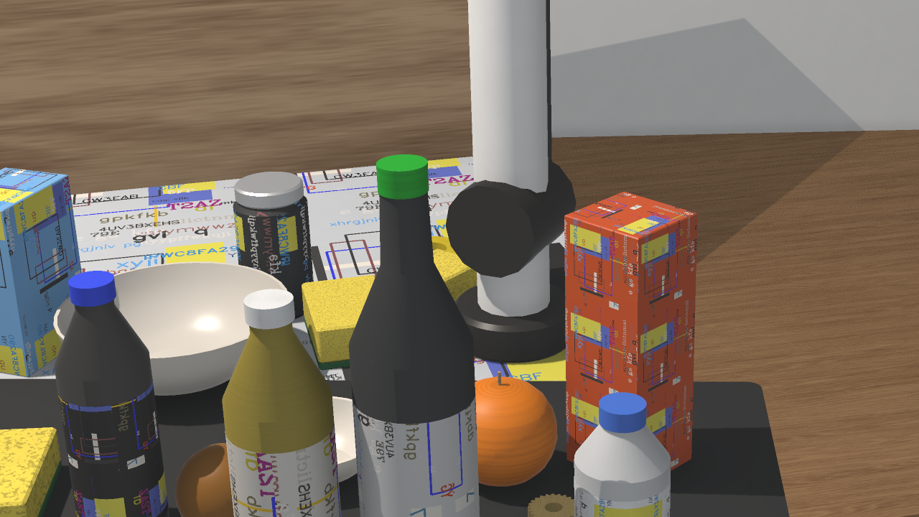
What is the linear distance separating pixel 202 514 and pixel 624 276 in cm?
33.1

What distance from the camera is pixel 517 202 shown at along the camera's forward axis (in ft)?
4.22

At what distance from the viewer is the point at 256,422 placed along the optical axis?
0.95m

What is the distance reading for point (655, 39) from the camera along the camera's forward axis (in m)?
4.66

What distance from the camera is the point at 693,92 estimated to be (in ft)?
15.47

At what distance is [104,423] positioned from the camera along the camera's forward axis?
105.1 cm

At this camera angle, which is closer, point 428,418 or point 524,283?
point 428,418

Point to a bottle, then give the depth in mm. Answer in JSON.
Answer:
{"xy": [279, 420], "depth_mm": 945}

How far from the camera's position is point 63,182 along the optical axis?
53.65 inches

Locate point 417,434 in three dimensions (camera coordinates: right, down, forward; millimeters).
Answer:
(-25, 105, 941)

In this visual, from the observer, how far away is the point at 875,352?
3373 millimetres

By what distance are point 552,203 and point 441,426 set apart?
16.41 inches

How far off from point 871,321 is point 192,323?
7.901ft

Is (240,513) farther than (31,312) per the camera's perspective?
No

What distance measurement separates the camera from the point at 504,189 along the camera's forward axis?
1290 millimetres

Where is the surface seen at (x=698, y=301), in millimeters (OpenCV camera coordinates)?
(551, 100, 3643)

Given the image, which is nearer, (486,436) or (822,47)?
(486,436)

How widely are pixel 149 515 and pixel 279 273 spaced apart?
0.36 m
